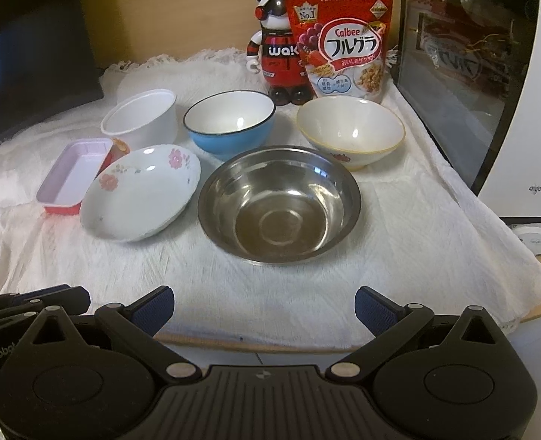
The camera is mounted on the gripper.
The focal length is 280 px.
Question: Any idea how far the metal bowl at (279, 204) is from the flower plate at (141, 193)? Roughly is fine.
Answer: 21 cm

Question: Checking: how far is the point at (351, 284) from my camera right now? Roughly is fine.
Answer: 28 cm

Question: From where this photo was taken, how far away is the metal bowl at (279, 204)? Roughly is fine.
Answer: 35 cm

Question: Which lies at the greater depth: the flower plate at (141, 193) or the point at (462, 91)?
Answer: the flower plate at (141, 193)

